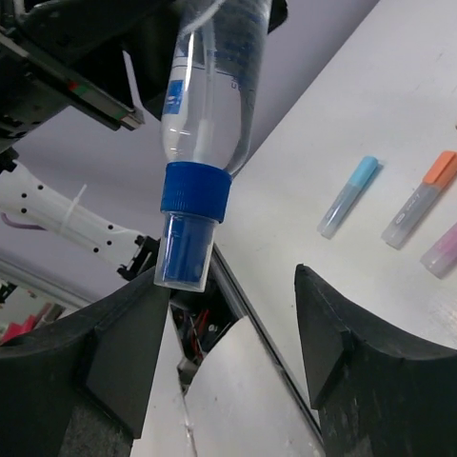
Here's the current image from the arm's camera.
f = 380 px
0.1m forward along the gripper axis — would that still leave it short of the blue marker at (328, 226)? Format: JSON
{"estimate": true}
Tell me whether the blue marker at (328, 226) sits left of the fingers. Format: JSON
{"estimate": false}
